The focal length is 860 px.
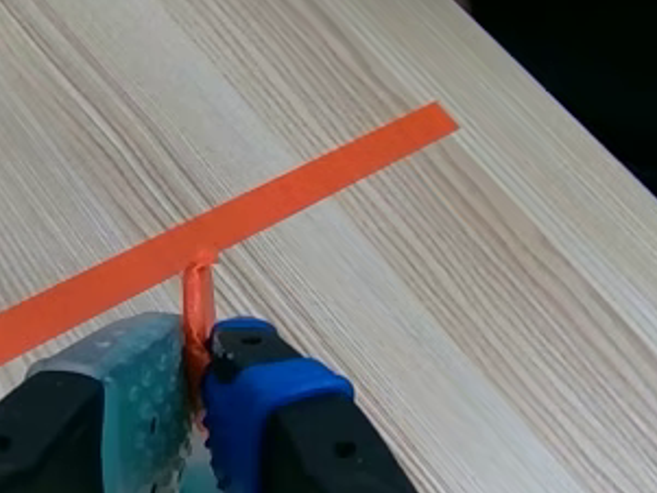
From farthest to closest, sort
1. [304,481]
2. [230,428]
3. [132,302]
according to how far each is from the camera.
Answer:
[132,302]
[230,428]
[304,481]

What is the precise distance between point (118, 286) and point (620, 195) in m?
0.255

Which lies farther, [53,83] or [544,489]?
[53,83]

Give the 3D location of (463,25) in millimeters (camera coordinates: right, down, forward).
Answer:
(73, -120, 483)

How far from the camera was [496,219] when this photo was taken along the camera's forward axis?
41.1cm

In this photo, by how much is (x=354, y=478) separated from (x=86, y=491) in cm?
3.2

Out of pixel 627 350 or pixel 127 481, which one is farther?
pixel 627 350

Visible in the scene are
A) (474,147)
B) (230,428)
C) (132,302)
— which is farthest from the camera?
(474,147)

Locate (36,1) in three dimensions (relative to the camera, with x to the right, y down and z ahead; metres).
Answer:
(-0.141, -0.118, 0.416)

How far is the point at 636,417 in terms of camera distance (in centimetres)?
36.9

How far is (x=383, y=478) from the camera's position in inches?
3.25

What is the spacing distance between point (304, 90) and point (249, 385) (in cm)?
33.8

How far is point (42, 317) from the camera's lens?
0.325 metres

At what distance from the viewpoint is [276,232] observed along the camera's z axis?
0.376 m

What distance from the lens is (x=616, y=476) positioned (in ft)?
1.151

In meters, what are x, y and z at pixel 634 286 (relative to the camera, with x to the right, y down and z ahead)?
(0.143, 0.020, 0.410)

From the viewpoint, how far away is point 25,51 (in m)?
0.398

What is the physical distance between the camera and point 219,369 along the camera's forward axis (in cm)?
11.3

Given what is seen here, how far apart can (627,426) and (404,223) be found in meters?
0.131

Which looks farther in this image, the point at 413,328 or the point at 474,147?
the point at 474,147

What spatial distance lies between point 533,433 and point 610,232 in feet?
0.400

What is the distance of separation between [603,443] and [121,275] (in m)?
0.212

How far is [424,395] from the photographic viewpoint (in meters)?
0.349
